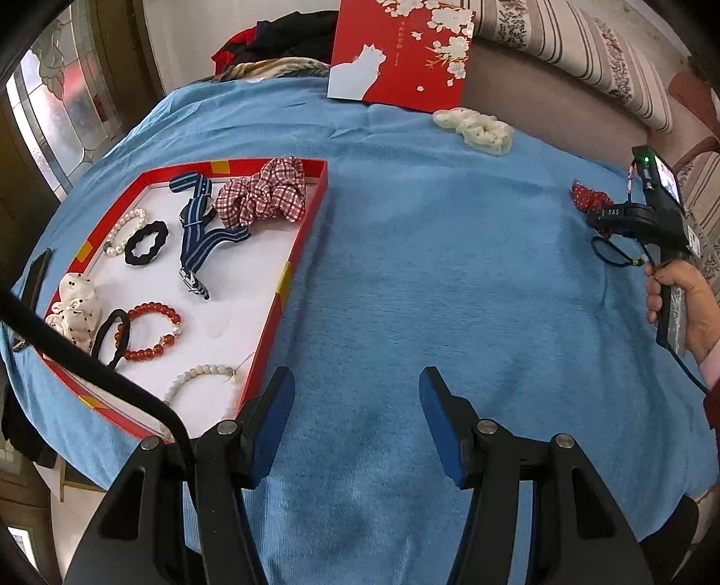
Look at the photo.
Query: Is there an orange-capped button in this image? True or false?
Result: False.
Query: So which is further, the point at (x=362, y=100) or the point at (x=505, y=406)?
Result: The point at (x=362, y=100).
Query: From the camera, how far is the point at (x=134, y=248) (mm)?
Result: 212 millimeters.
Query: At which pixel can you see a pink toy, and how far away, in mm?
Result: No pink toy in this image.
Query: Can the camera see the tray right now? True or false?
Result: True.
